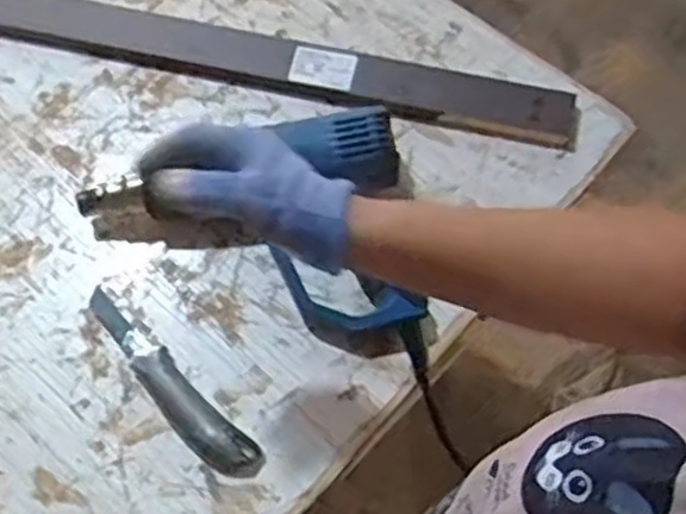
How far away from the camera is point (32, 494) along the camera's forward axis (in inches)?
26.37

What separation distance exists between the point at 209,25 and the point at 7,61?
0.209 metres

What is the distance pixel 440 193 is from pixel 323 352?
0.618 ft

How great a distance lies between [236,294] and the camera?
74.2 cm

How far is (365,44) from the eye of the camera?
84.7 cm

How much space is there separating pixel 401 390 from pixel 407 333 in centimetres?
4.9

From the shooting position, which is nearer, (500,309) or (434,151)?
(500,309)

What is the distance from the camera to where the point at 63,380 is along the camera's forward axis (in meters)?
0.707

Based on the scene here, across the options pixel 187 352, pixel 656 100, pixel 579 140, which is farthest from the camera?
pixel 656 100

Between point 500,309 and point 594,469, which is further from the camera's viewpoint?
point 500,309

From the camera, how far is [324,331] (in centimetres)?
72.8

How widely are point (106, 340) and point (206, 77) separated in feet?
0.918

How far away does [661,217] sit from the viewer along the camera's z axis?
1.607 ft

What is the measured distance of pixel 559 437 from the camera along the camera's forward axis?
0.347 m

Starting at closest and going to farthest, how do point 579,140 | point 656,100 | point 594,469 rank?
point 594,469 < point 579,140 < point 656,100

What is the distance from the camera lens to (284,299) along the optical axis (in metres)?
0.740

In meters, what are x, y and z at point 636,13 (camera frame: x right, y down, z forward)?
(0.599, -0.499, 1.759)

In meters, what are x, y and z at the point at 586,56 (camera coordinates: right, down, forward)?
(0.457, -0.378, 1.613)

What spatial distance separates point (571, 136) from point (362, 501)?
846mm

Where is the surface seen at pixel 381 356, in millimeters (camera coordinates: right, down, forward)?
(32, 85, 722)

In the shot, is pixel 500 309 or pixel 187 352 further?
pixel 187 352

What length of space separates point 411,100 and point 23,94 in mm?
384

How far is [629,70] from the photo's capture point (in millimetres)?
1570
